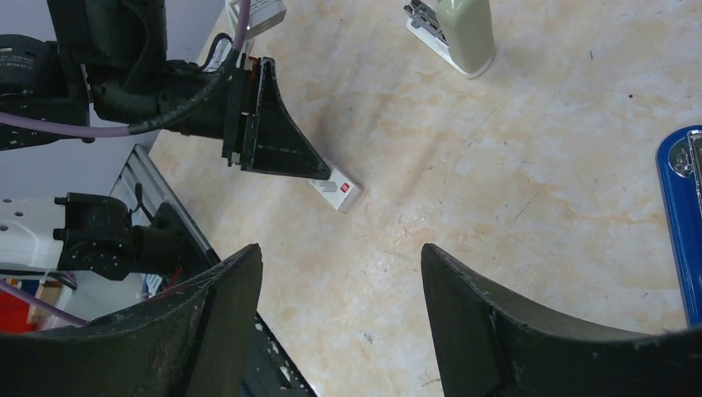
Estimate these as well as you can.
Q: In terms of distance from the camera, by what margin does the point at column 319, row 102 exceed the point at column 39, row 121? Report lengths in inches.
A: 6.7 inches
Q: For this image, determine the depth of the point at column 35, row 179. Report lengths in inches.
A: 24.3 inches
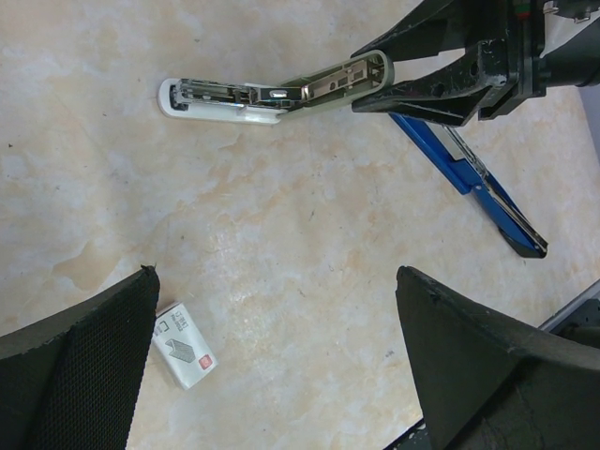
Q: In terms of distance from the camera, by what margin does the point at column 435, row 145 exceed the point at column 262, row 89? Report lengths in inches.
A: 5.4 inches
Q: For this image, determine the depth of the point at column 361, row 351. Report lengths in inches.
A: 15.1 inches
